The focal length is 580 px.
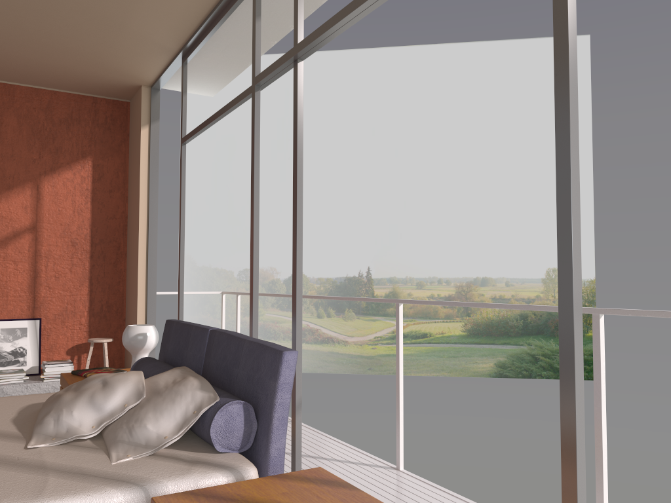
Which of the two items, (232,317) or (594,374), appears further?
(232,317)

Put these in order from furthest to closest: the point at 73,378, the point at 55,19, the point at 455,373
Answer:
the point at 455,373 > the point at 55,19 > the point at 73,378

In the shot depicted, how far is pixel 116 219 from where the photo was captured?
6.20 metres

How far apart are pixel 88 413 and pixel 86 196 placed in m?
4.25

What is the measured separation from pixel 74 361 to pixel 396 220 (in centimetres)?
1727

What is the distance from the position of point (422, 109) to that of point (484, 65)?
2833 mm

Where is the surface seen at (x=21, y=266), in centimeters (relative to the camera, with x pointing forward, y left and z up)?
(573, 310, -15)

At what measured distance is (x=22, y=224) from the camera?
226 inches

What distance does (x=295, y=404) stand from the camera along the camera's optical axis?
9.85 feet

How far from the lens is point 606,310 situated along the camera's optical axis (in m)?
2.30

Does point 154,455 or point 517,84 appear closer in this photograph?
point 154,455

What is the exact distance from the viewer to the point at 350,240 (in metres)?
22.5

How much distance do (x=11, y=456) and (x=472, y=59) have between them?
74.0 feet

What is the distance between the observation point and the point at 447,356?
21720 millimetres

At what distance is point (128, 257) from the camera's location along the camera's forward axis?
6149mm

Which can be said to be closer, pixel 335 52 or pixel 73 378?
pixel 73 378

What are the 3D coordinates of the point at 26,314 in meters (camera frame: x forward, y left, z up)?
(5.73, 3.05, -0.62)

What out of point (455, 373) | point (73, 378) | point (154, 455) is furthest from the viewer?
point (455, 373)

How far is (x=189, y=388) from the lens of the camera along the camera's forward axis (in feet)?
7.43

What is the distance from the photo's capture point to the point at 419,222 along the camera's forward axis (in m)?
22.1

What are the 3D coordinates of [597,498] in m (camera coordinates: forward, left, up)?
(2.31, -1.04, -0.98)

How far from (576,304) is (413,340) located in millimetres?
20792

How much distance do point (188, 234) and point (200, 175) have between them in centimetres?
242
